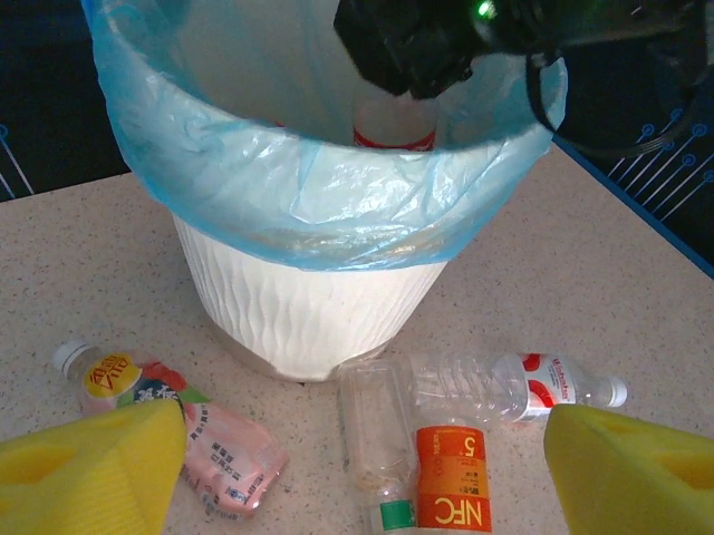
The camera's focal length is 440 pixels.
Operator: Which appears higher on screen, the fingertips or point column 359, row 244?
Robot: Point column 359, row 244 is higher in the frame.
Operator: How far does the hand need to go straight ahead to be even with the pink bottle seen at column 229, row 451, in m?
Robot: 0.153 metres more.
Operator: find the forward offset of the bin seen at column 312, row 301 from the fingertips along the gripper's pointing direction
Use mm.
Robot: 171 millimetres.
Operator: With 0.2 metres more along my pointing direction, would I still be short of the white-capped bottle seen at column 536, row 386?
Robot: yes
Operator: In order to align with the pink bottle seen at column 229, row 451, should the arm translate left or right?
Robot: Left, I think.
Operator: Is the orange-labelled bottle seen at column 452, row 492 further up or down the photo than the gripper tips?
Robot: In the photo, the orange-labelled bottle seen at column 452, row 492 appears further down.
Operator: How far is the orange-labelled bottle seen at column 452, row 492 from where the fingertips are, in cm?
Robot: My estimate: 28.8 centimetres.
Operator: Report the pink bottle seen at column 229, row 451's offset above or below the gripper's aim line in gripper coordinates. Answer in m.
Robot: For the arm to point straight at the pink bottle seen at column 229, row 451, its up/down shift in gripper coordinates is 0.195 metres down.
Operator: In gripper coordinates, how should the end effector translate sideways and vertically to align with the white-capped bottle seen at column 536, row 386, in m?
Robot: Move the gripper 0.158 metres to the right and 0.204 metres down.
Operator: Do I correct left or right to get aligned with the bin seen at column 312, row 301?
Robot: My answer: left.
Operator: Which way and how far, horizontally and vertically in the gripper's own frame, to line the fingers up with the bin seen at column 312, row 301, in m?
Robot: To line the gripper up with the bin seen at column 312, row 301 in its own frame, it should move 0.033 metres to the left and 0.074 metres down.
